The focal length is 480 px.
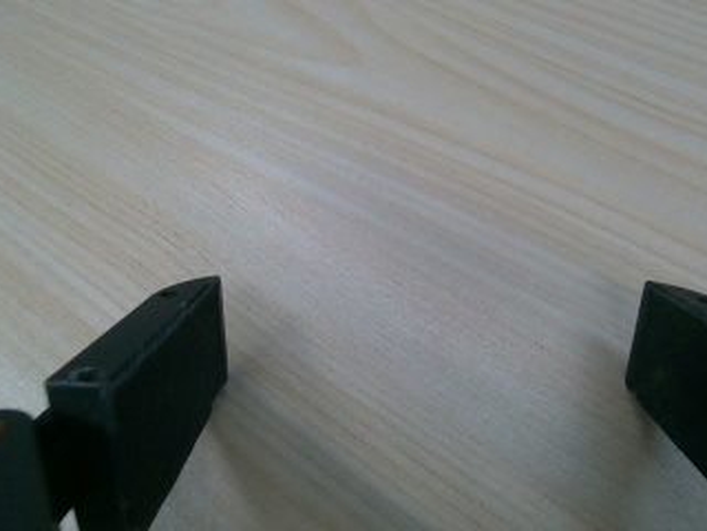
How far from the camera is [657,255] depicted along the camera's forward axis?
11.2 cm

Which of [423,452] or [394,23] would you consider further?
[394,23]

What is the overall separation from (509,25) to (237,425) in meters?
0.144

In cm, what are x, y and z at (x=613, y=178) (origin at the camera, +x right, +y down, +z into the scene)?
(6.9, -2.3, 12.3)

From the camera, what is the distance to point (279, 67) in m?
0.148

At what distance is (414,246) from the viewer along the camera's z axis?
11.6 cm

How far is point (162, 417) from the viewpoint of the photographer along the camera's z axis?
0.068 meters

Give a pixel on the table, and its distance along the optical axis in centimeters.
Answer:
[376, 167], 12.8 centimeters

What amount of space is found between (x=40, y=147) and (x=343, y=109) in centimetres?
8.5

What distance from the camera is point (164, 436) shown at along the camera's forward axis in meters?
0.068

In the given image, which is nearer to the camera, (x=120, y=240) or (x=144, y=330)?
(x=144, y=330)

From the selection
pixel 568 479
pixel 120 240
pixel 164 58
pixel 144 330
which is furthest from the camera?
pixel 164 58

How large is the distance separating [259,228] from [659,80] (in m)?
0.126

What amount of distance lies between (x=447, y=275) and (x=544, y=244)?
2.6 cm

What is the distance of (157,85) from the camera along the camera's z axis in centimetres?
14.6

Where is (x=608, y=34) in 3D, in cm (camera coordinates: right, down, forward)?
(8.3, -7.5, 15.0)

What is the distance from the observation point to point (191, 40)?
15.5 cm

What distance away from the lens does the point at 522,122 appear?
13.3 centimetres
